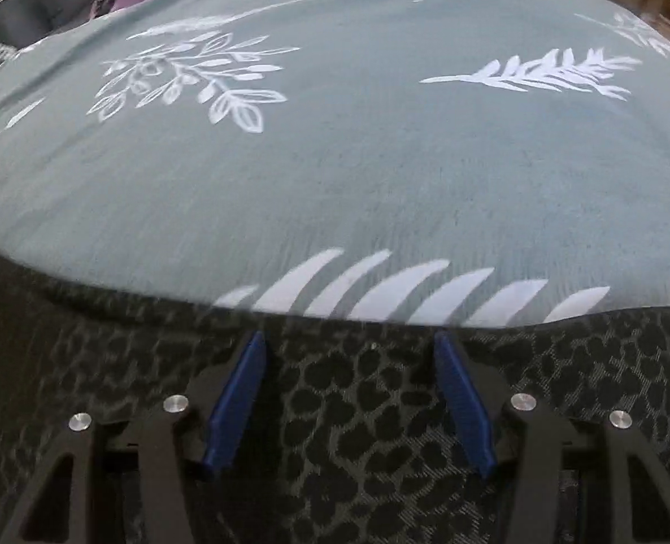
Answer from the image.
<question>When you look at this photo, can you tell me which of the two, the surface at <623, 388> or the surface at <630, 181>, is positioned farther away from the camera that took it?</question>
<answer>the surface at <630, 181></answer>
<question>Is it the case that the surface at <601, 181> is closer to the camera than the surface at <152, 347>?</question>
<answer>no</answer>
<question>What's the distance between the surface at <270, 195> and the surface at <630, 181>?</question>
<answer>0.223 meters</answer>
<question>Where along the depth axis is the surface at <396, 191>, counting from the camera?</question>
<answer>0.169 meters</answer>
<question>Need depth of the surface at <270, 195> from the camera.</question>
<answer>0.176 meters</answer>
